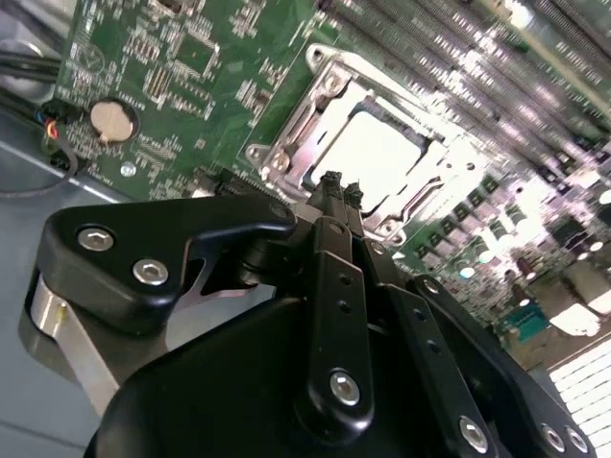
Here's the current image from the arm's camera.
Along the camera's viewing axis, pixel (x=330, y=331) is 7.3 centimetres out.
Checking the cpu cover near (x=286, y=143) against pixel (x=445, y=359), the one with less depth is pixel (x=445, y=359).
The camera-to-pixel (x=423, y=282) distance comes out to 12.0 centimetres.
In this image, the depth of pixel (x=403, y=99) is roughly 17.2 centimetres.
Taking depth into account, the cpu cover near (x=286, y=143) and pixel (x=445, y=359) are 13.0 centimetres apart.
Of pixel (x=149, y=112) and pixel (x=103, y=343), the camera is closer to pixel (x=103, y=343).
